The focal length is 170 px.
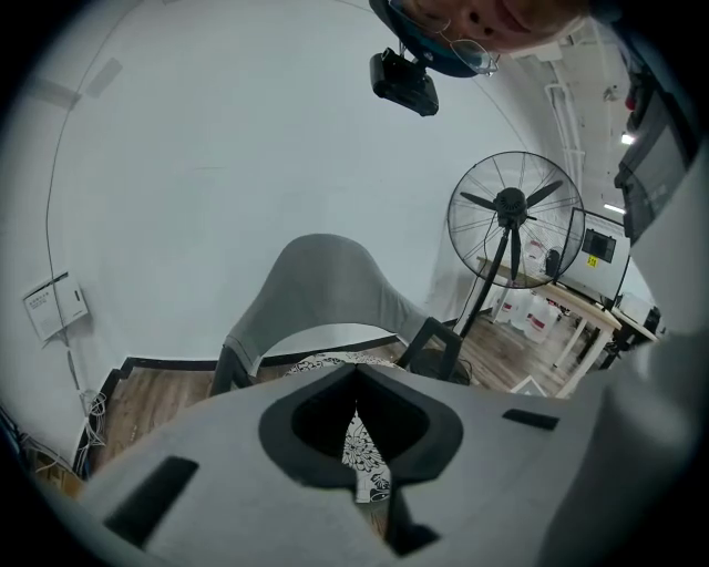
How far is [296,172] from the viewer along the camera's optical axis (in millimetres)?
600

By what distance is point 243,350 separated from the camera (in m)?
0.280

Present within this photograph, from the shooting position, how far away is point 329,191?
2.255 ft

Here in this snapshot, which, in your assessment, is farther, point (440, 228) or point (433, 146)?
point (440, 228)

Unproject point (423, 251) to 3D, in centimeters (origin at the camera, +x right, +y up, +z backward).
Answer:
(43.9, 19.4, -103.3)

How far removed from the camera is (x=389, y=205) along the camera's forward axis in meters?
0.824

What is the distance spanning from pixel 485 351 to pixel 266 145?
2035 millimetres

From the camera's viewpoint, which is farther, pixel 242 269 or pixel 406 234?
pixel 406 234

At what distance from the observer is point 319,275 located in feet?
1.509

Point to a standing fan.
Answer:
[510,210]

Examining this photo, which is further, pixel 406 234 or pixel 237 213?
pixel 406 234

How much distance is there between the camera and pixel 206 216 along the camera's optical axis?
0.522 meters

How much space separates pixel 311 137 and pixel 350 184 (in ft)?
0.871

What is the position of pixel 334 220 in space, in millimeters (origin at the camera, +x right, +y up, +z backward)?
(-104, 286, -754)

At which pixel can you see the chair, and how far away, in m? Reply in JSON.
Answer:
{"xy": [321, 282], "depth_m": 0.468}

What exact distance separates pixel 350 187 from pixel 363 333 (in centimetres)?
90.1

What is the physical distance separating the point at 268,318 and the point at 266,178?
22.24 inches

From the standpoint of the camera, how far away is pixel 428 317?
0.444m

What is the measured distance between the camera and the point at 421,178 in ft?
2.706
